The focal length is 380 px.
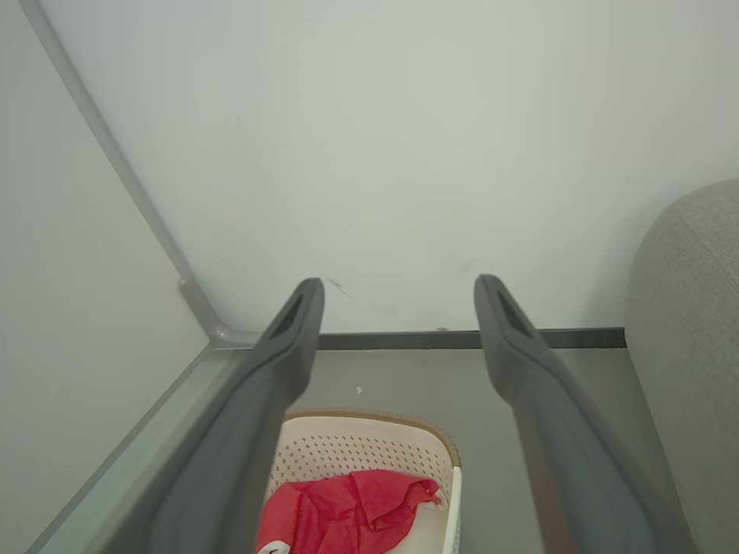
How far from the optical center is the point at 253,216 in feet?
2.327

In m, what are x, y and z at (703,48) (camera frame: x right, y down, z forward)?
(0.360, -0.246, 0.382)

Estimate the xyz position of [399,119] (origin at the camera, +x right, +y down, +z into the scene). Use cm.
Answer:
(4.4, -22.1, 52.9)

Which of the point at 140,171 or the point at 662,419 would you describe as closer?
the point at 662,419

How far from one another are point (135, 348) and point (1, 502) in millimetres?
283

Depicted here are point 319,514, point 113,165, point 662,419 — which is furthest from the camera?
point 113,165

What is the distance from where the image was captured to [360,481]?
1.806ft

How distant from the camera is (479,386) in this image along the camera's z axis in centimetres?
67.8

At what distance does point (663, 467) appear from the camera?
480 mm

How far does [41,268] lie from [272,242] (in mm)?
358

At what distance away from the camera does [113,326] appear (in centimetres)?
68.0

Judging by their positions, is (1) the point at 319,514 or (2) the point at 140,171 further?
(2) the point at 140,171

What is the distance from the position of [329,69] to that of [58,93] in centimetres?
46.0

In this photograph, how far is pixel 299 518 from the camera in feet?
1.594

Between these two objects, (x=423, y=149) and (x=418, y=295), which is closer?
(x=423, y=149)

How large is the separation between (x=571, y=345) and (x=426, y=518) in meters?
0.391

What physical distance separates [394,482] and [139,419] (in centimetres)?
49.4

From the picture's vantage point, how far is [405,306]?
2.417ft

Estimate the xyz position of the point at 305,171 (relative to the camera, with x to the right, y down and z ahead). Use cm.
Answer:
(-10.2, -17.2, 62.3)

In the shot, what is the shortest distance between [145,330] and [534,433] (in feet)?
2.668

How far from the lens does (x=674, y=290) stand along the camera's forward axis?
36.5cm

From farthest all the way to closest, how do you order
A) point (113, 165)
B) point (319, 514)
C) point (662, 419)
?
point (113, 165) → point (319, 514) → point (662, 419)

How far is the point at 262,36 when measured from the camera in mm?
516
